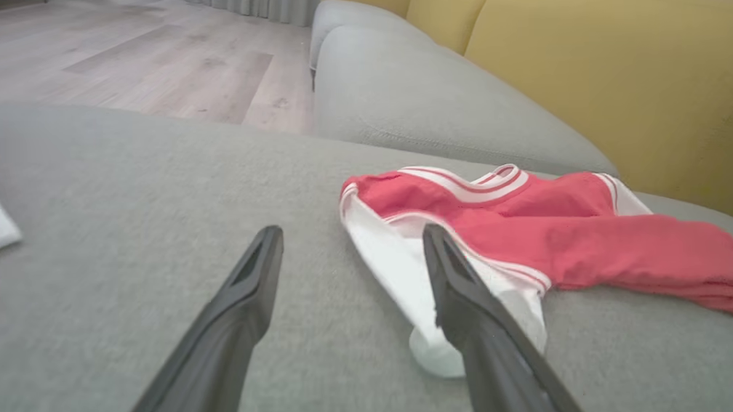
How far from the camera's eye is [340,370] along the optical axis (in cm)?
16.4

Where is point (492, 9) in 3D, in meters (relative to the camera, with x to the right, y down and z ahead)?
(0.494, -0.772, 1.398)

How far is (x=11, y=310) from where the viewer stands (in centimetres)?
14.8

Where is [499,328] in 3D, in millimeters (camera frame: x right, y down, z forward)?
(27, 25, 72)

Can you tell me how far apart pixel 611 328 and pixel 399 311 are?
0.459 ft

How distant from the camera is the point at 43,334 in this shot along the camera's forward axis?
0.471 ft

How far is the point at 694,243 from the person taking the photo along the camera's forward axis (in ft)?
1.009

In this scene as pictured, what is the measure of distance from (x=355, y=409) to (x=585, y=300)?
17.8 cm

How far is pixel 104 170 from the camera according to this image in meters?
0.248

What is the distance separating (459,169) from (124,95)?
1.309 m

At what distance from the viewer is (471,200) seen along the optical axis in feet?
0.975

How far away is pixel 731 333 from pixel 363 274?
0.272 metres

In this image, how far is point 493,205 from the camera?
0.307 metres

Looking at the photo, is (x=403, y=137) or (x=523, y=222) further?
(x=403, y=137)

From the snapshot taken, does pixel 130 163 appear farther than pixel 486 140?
No

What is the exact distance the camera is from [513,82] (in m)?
1.181

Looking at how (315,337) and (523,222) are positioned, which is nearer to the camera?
(315,337)

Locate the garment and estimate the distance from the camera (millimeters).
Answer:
[561, 242], 256 millimeters
